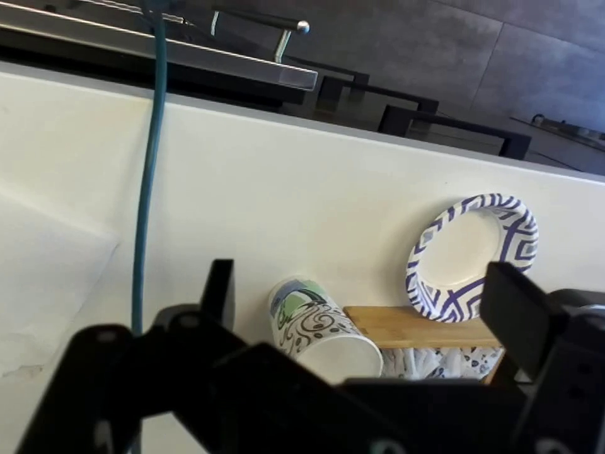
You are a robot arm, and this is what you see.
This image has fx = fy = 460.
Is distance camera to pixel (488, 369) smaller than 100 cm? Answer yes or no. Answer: Yes
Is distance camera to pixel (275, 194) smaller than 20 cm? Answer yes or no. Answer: No
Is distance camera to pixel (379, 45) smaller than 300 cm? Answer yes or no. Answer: Yes
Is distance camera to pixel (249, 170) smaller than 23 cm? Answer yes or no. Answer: No
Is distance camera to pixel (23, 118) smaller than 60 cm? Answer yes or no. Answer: Yes
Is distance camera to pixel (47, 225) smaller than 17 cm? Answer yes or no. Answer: No
